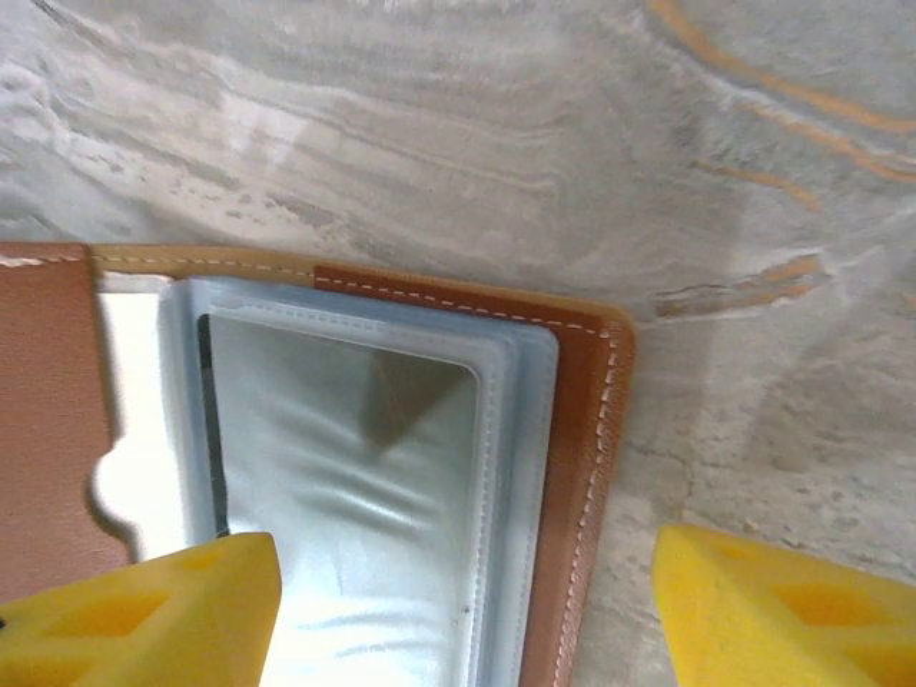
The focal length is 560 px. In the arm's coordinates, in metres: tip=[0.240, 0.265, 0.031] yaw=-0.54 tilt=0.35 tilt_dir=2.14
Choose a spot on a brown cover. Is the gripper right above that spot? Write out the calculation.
Brown cover: at (55, 435)
Where the gripper would land: (480, 527)
Offset right in the picture ≈ -0.100 m
Offset up in the picture ≈ 0.007 m
Picture right, in the arm's axes = (cos(yaw), sin(yaw)) = (cos(-0.54), sin(-0.54)) = (0.858, -0.514)
Picture up, in the arm's axes = (-sin(yaw), cos(yaw)) = (0.514, 0.858)
Move = offset right * picture right + offset up * picture up = -0.100 * (0.858, -0.514) + 0.007 * (0.514, 0.858) = (-0.082, 0.057) m
Target = tip + move = (0.240, 0.265) + (-0.082, 0.057) = (0.158, 0.322) m
Length of the move = sqrt((-0.082)^2 + 0.057^2) = 0.100 m
Lined up (within 0.02 m)? 0.100 >= 0.02, so no
